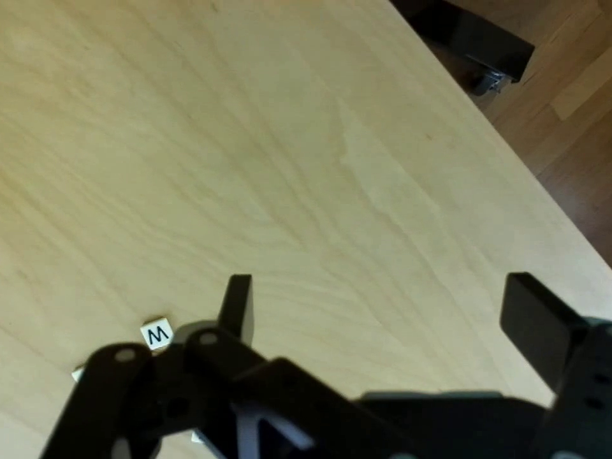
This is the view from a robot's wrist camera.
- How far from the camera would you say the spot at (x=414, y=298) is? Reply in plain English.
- About 333 millimeters.
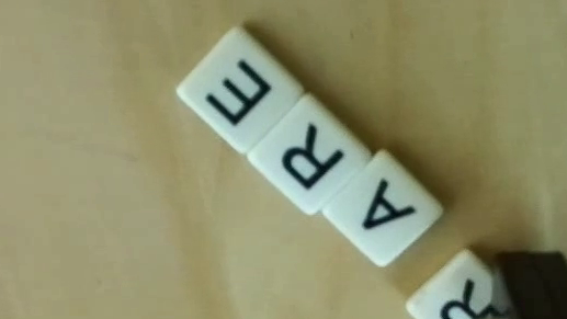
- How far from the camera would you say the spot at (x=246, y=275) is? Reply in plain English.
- About 174 millimeters.
